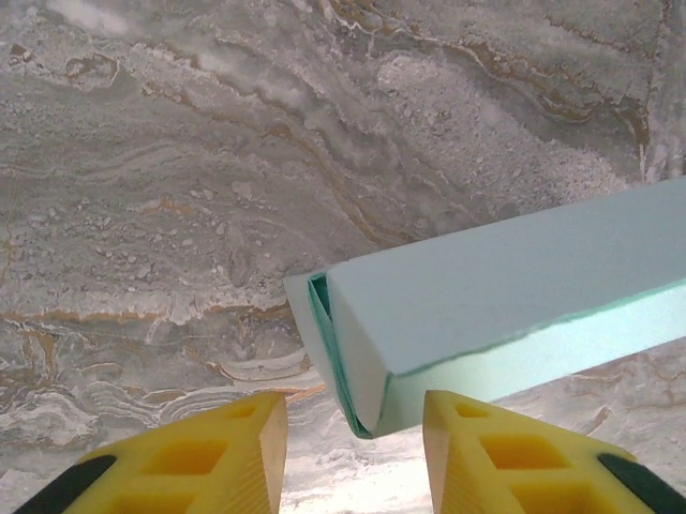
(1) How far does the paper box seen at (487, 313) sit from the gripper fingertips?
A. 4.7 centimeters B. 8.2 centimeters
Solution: A
